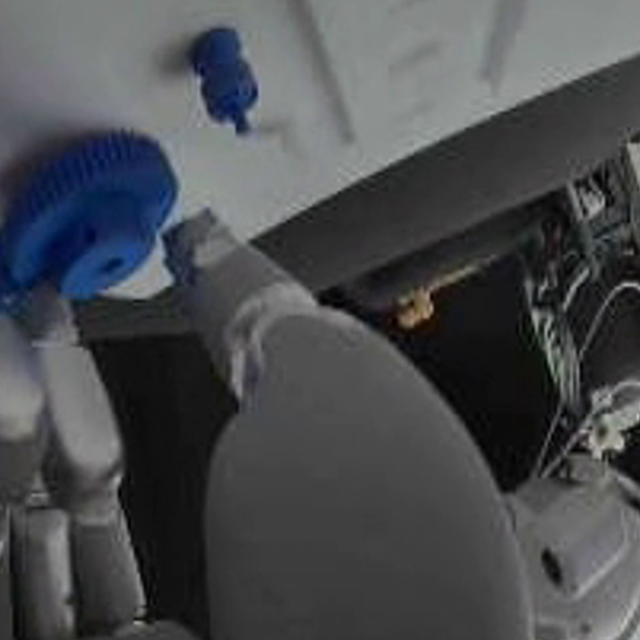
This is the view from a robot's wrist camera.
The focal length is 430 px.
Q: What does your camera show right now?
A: Grey robotic fingers are at a blue toothed gear near the edge of a pale surface, with another small blue part lying nearby.
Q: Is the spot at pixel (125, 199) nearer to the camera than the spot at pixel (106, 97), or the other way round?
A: spot at pixel (106, 97)
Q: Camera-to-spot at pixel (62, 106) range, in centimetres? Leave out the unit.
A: 9.0
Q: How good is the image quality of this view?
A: Dim and rather blurry.
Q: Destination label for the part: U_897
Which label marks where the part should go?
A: U_897
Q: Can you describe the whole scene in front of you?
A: Grey robotic fingers and a thumb reach towards a pale surface, where they are at a blue gear with teeth around its rim. A smaller blue part lies on the surface beyond it. On the right, below the dark edge of the surface, there are exposed wires and other hardware against a dark background.
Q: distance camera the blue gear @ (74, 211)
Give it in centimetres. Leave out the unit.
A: 10.9
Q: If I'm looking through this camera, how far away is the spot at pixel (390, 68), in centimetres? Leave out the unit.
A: 13.7
